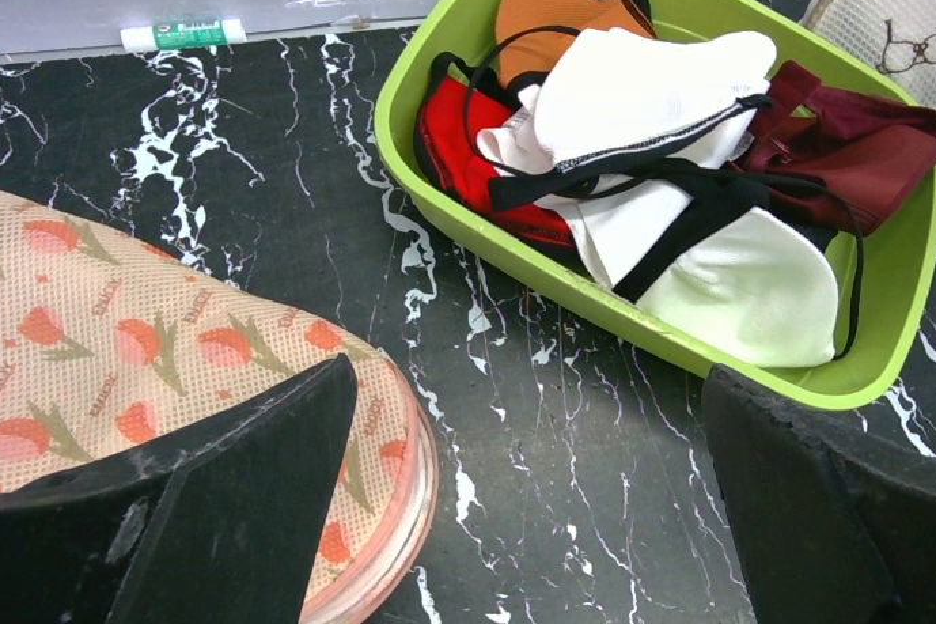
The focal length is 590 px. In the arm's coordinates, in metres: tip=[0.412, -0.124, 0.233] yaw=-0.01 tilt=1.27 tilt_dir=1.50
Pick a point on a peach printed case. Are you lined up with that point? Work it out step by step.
Peach printed case: at (131, 339)
Going straight down, the gripper lands at: (451, 474)
Error right in the image ≈ -0.178 m
Error up in the image ≈ 0.060 m
Image right, in the arm's axes = (cos(yaw), sin(yaw)) = (cos(-0.01), sin(-0.01)) = (1.000, -0.010)
Image up, in the arm's axes = (-sin(yaw), cos(yaw)) = (0.010, 1.000)
Move = error right · image right + error up · image up = -0.178 · (1.000, -0.010) + 0.060 · (0.010, 1.000) = (-0.177, 0.062) m
New position = tip + move = (0.412, -0.124) + (-0.177, 0.062) = (0.235, -0.062) m
Distance to move = √((-0.177)² + 0.062²) = 0.188 m
Lined up (within 0.02 m)? 0.188 ≥ 0.02, so no
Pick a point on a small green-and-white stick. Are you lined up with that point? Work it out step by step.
Small green-and-white stick: at (182, 33)
Going straight down, the gripper lands at: (451, 474)
Error right in the image ≈ -0.215 m
Error up in the image ≈ 0.304 m
Image right, in the arm's axes = (cos(yaw), sin(yaw)) = (cos(-0.01), sin(-0.01)) = (1.000, -0.010)
Image up, in the arm's axes = (-sin(yaw), cos(yaw)) = (0.010, 1.000)
Move = error right · image right + error up · image up = -0.215 · (1.000, -0.010) + 0.304 · (0.010, 1.000) = (-0.212, 0.306) m
New position = tip + move = (0.412, -0.124) + (-0.212, 0.306) = (0.200, 0.182) m
Distance to move = √((-0.212)² + 0.306²) = 0.372 m
Lined up (within 0.02 m)? 0.372 ≥ 0.02, so no
